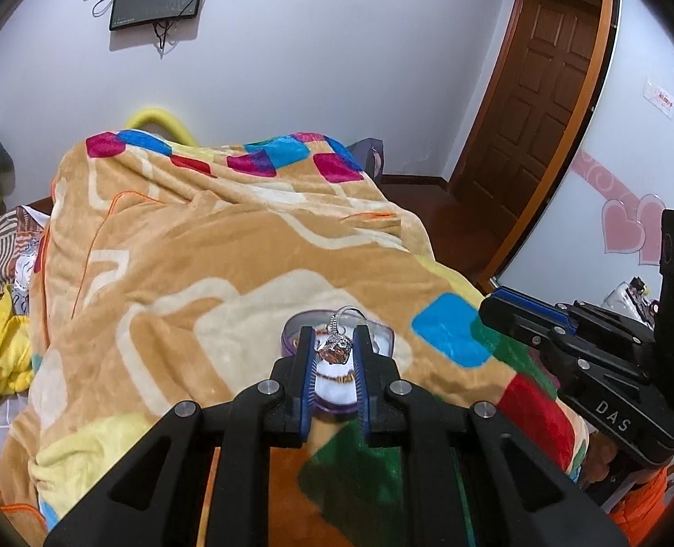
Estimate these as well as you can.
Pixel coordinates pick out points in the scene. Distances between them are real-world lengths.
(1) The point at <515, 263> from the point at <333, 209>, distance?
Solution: 39.4 in
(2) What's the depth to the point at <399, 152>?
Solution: 67.6 in
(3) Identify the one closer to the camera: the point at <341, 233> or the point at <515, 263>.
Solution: the point at <341, 233>
